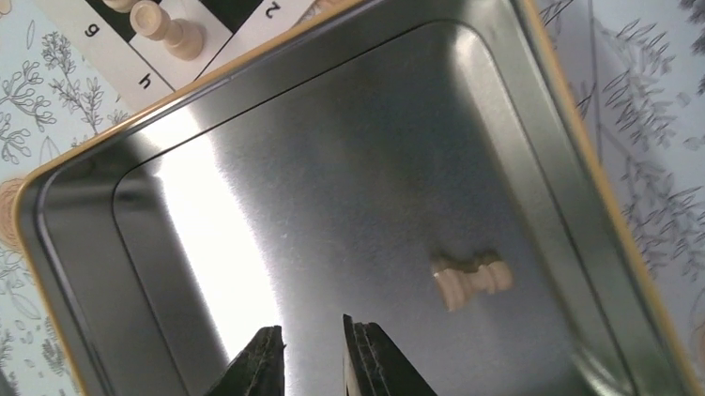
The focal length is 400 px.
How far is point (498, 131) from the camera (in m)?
0.16
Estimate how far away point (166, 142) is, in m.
0.18
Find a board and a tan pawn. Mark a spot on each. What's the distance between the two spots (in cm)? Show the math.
Board: pixel (243, 10), depth ≈ 17.6 cm
Tan pawn: pixel (177, 32), depth ≈ 16.7 cm
Difference across the image ≈ 2.9 cm
Depth difference = 17.6 − 16.7 = 0.9 cm
Straight-line distance = √(difference across the image² + depth difference²) = √(2.9² + 0.9²) = 3.0 cm
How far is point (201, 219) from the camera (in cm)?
18.8
